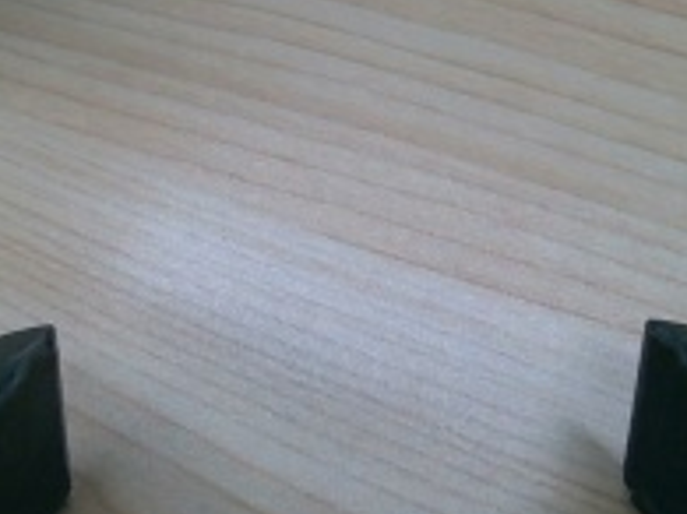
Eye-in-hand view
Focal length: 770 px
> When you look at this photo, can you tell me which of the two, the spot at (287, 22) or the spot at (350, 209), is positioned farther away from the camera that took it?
spot at (287, 22)
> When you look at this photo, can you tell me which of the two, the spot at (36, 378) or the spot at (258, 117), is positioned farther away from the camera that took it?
spot at (258, 117)
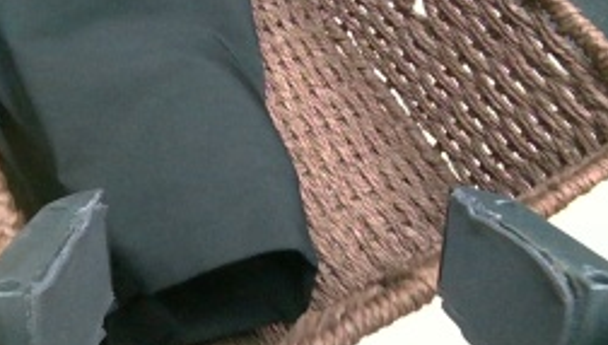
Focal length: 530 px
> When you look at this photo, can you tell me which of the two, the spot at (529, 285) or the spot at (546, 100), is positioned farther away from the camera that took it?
spot at (546, 100)
